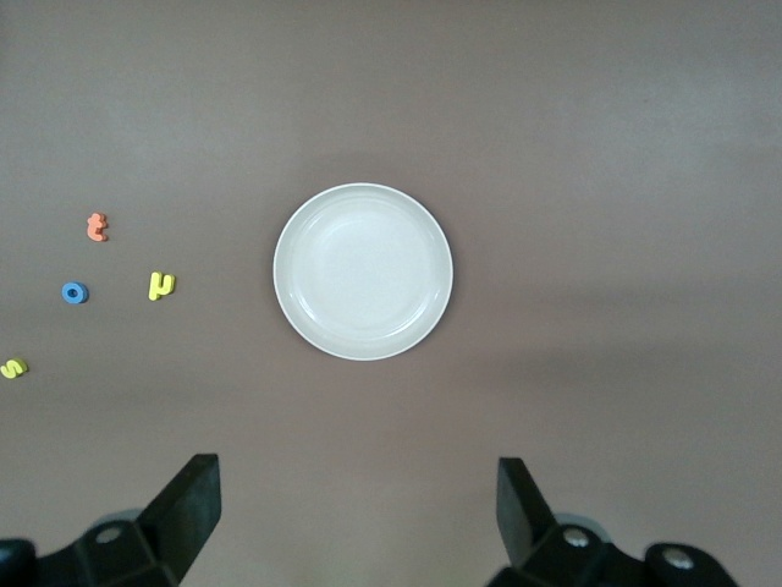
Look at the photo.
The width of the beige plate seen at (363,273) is 20.1 centimetres.
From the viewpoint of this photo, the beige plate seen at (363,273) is 54.1 centimetres away.
